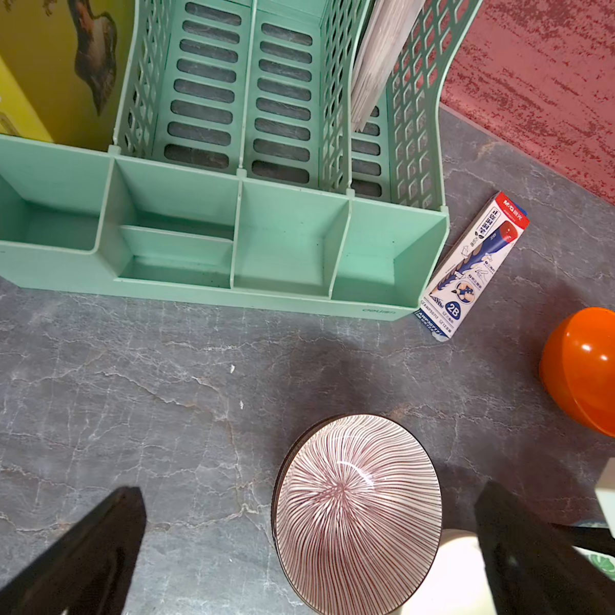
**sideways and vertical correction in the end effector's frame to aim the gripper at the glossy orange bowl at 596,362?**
30.2 centimeters right, 12.5 centimeters down

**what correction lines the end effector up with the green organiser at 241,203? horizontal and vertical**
5.0 centimeters left, 3.4 centimeters up

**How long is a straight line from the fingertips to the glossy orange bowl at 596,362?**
40.2 centimeters

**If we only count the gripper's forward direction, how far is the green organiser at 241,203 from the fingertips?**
20.1 centimeters

